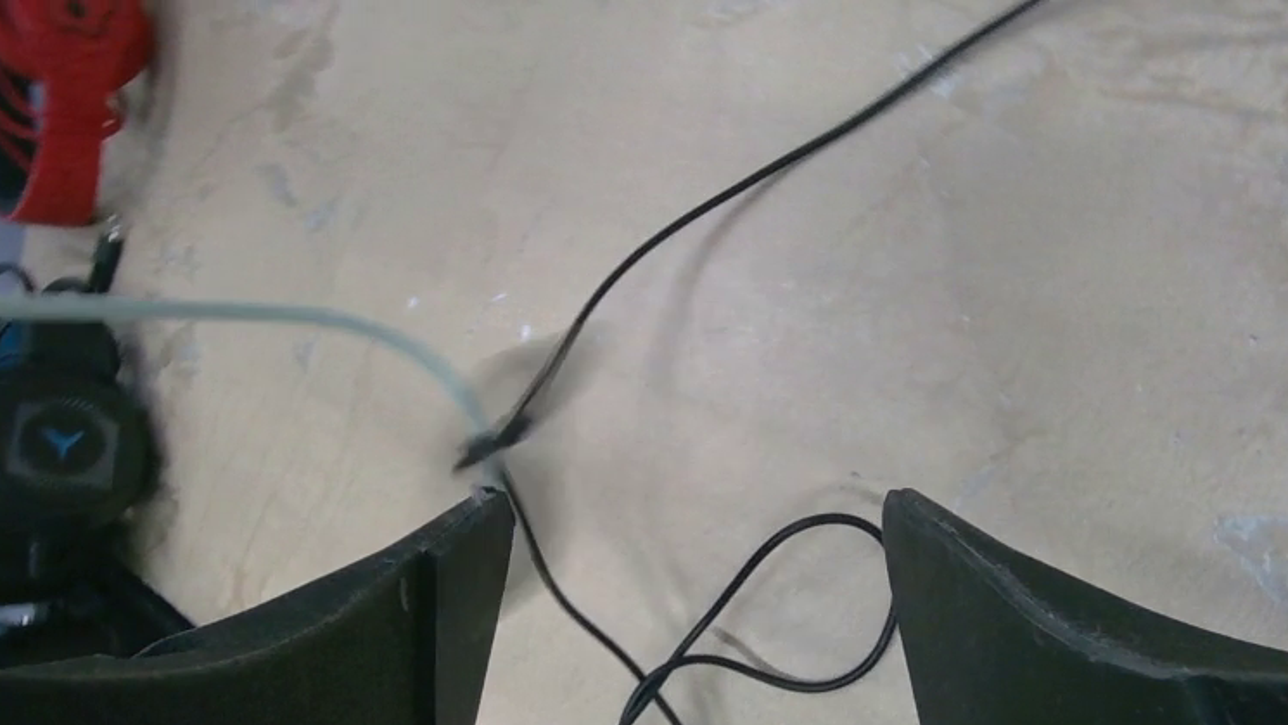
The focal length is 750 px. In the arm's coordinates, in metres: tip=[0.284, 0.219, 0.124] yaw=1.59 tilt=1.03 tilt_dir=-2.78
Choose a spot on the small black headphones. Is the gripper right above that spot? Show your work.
Small black headphones: pixel (56, 436)
Going straight down, the gripper lands at: (870, 486)
Offset right in the picture ≈ -0.430 m
Offset up in the picture ≈ 0.021 m
Picture right, in the arm's axes = (cos(yaw), sin(yaw)) = (cos(1.59), sin(1.59)) = (-0.019, 1.000)
Picture up, in the arm's axes = (-sin(yaw), cos(yaw)) = (-1.000, -0.019)
Move = offset right × picture right + offset up × picture up = -0.430 × (-0.019, 1.000) + 0.021 × (-1.000, -0.019) = (-0.013, -0.430) m
Target = tip + move = (0.284, 0.219) + (-0.013, -0.430) = (0.271, -0.211) m
Length of the move = √((-0.013)² + (-0.430)²) = 0.430 m
Lined up (within 0.02 m)? 0.430 ≥ 0.02, so no
